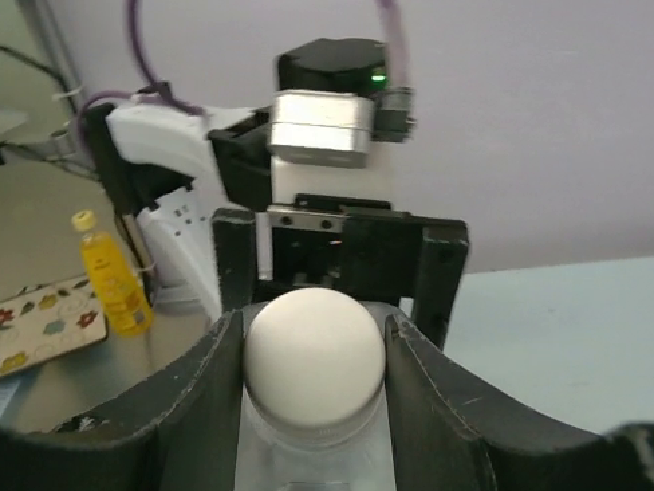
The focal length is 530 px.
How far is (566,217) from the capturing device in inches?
34.99

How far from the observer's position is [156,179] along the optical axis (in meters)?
0.562

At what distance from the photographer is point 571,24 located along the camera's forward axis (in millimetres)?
713

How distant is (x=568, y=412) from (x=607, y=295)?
242 mm

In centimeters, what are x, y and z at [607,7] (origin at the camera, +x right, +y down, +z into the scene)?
(37.1, -31.4, 70.0)

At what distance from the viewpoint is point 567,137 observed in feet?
2.642

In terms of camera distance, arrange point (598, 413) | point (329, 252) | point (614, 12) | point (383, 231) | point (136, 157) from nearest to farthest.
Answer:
1. point (383, 231)
2. point (329, 252)
3. point (136, 157)
4. point (598, 413)
5. point (614, 12)

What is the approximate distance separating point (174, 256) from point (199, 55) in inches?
12.18

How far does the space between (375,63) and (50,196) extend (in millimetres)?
772

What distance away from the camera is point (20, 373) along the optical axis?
82.5cm

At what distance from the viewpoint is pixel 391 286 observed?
0.909 ft

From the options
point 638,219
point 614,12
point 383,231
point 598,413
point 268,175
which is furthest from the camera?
point 638,219

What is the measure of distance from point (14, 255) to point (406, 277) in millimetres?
1009

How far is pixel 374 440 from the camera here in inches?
6.19

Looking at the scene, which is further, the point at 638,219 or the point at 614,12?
the point at 638,219

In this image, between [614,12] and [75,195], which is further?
[75,195]

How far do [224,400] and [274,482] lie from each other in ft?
0.269

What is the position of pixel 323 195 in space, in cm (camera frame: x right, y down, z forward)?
(-0.2, -2.5, 26.6)

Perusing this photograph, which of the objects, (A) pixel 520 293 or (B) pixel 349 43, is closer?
(B) pixel 349 43

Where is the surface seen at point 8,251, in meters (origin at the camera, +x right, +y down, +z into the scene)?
(-0.639, 0.012, 1.036)

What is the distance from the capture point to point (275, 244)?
28.3cm

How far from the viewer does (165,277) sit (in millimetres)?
954

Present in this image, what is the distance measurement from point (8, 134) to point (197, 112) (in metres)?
0.491
